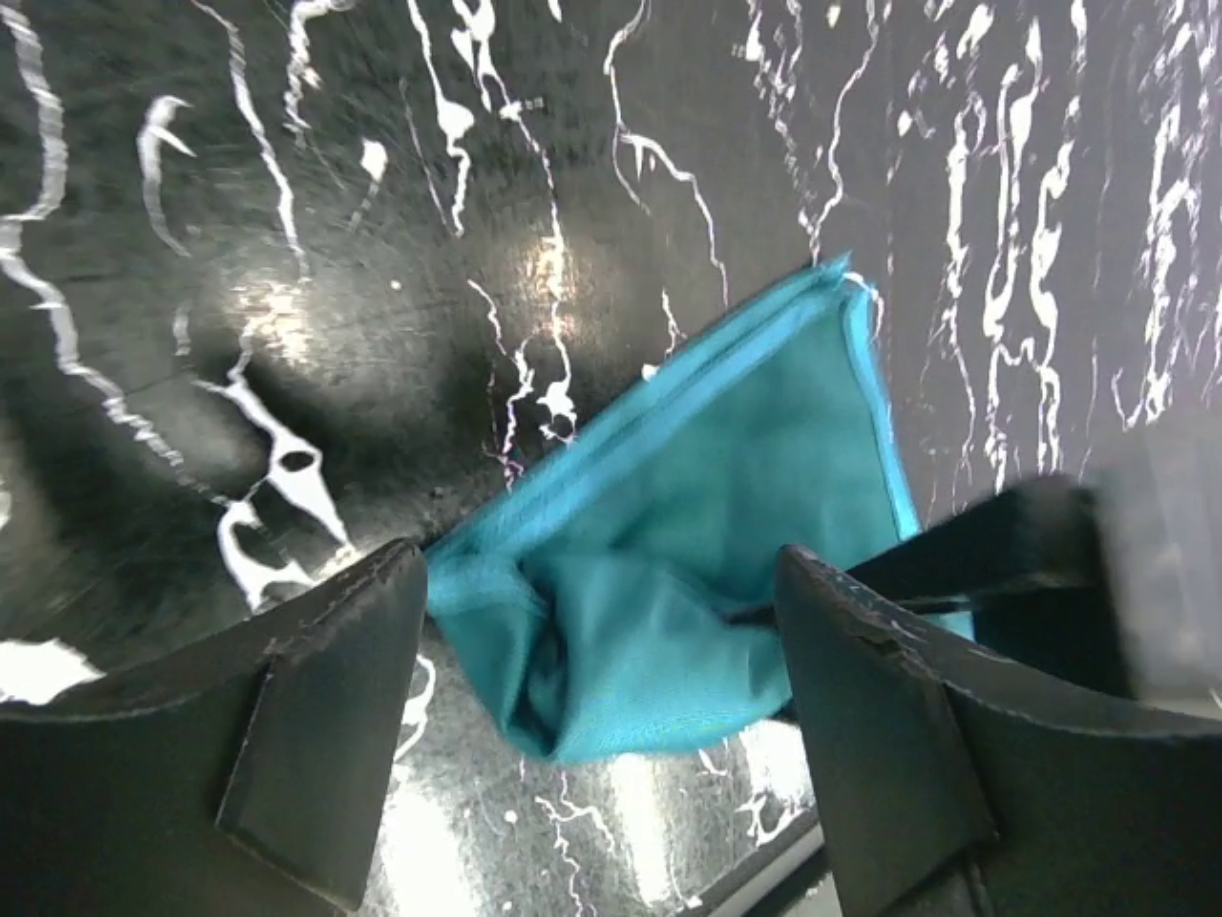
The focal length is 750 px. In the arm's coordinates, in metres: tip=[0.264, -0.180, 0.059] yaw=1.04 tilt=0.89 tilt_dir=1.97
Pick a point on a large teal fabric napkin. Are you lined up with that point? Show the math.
Large teal fabric napkin: pixel (587, 597)
Going straight down, the gripper lands at: (489, 510)
Gap right in the image ≈ 0.019 m
Gap up in the image ≈ -0.022 m
Image right, in the arm's axes = (cos(yaw), sin(yaw)) = (cos(1.04), sin(1.04)) = (0.506, 0.862)
Image up, in the arm's axes = (-sin(yaw), cos(yaw)) = (-0.862, 0.506)
Move = gap right × image right + gap up × image up = 0.019 × (0.506, 0.862) + (-0.022) × (-0.862, 0.506) = (0.029, 0.005) m
Goal = tip + move = (0.264, -0.180) + (0.029, 0.005) = (0.293, -0.175) m
Length of the move = √(0.029² + 0.005²) = 0.029 m
Lined up (within 0.02 m)? 0.029 ≥ 0.02, so no
